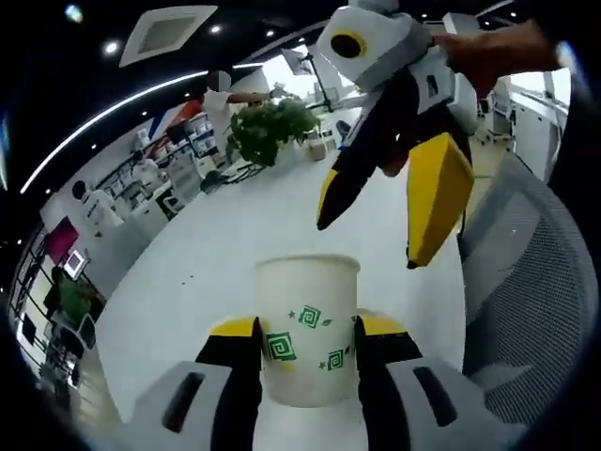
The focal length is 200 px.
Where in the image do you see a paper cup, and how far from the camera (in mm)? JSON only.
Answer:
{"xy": [308, 324], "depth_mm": 85}

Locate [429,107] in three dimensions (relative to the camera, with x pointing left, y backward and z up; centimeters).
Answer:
(-6.5, -7.5, 6.1)

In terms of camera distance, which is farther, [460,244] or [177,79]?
[177,79]

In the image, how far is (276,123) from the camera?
25.74 inches

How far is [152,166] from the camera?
108.06 inches

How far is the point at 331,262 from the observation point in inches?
3.79

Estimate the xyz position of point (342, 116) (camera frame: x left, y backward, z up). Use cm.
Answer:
(-29.5, -139.2, 86.1)

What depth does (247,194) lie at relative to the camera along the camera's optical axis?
75.0 cm

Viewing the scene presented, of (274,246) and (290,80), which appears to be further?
(290,80)

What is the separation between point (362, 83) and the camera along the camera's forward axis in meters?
0.134

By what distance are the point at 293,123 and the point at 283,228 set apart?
1.431 ft

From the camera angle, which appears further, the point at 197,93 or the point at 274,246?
the point at 197,93

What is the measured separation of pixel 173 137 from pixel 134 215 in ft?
6.321

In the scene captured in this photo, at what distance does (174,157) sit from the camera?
3.951 meters

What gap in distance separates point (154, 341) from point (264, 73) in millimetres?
6463

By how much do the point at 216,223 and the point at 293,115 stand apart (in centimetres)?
49.1

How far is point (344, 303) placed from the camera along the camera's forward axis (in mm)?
94

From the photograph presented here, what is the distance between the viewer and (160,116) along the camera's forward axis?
3.626 meters
